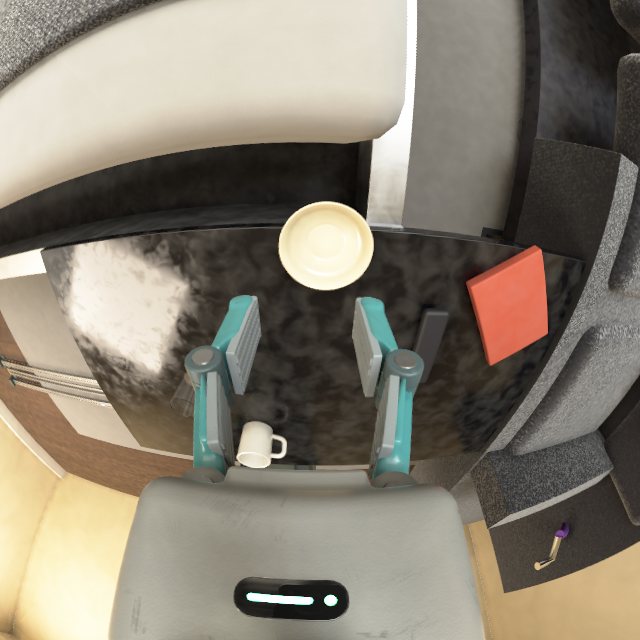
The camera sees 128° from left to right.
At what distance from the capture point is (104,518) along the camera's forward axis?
82.49 inches

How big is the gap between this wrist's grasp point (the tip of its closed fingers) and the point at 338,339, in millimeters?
384

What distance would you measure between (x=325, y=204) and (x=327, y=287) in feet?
0.402

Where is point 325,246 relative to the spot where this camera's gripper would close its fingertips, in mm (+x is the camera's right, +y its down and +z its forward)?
(15, -113, 274)

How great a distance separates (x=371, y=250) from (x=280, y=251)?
125 mm

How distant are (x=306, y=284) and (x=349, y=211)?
122 millimetres

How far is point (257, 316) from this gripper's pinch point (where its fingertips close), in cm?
2.6

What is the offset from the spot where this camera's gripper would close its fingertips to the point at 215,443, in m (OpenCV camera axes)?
(-0.023, 0.029, -0.064)

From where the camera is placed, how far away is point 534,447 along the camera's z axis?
734 mm

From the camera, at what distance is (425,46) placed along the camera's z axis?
0.505 m

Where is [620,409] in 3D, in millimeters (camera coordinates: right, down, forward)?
(1224, 364, 663)

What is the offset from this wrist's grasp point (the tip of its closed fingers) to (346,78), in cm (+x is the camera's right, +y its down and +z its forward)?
(3.3, -24.9, 8.1)

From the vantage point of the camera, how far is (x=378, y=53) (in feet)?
0.658

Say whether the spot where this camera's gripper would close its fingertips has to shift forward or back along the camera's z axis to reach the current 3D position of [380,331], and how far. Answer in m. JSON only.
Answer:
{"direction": "back", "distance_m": 0.020}

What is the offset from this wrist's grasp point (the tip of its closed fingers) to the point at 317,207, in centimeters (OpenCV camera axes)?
(0.3, -15.5, 22.4)

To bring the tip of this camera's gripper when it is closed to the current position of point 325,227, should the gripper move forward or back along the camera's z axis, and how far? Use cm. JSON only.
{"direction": "forward", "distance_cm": 25.8}

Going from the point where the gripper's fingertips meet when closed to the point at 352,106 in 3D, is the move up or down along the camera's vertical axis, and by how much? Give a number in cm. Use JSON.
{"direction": "up", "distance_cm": 22.7}

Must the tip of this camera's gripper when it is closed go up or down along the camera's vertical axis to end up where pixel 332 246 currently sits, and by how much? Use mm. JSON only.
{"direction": "up", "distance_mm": 113}

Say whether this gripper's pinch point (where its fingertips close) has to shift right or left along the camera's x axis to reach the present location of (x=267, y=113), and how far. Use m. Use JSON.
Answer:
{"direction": "left", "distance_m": 0.048}

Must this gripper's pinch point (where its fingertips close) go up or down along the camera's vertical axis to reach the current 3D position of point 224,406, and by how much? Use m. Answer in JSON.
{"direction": "down", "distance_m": 0.025}
